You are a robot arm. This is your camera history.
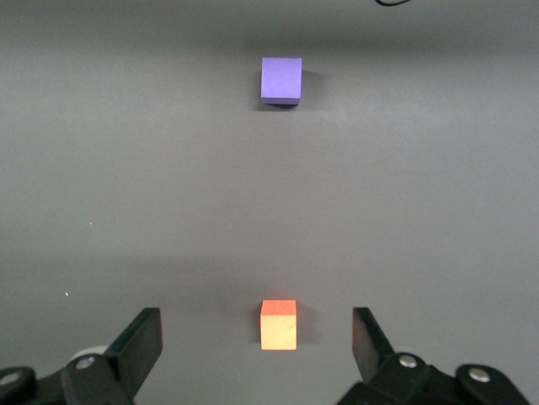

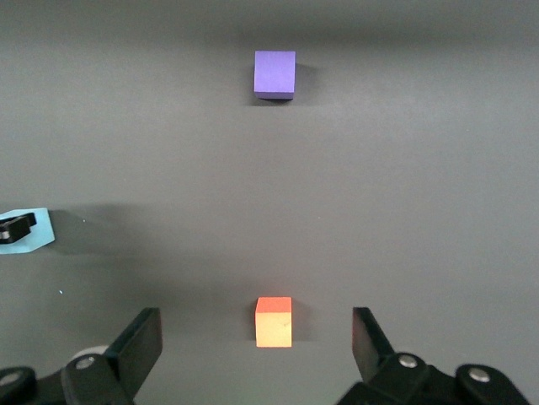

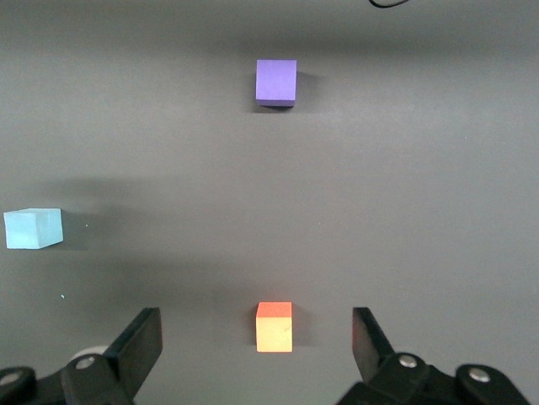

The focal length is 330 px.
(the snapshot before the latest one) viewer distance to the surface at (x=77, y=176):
58.9 cm
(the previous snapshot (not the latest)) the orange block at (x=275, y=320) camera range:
55.0 cm
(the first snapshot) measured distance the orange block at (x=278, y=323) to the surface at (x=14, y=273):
52.0 cm
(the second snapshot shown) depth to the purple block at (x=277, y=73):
49.5 cm
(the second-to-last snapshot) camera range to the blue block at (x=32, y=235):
54.7 cm
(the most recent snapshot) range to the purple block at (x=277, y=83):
50.5 cm
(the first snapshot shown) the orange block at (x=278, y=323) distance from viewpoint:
55.4 cm
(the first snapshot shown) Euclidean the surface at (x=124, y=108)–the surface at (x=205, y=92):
14.9 cm
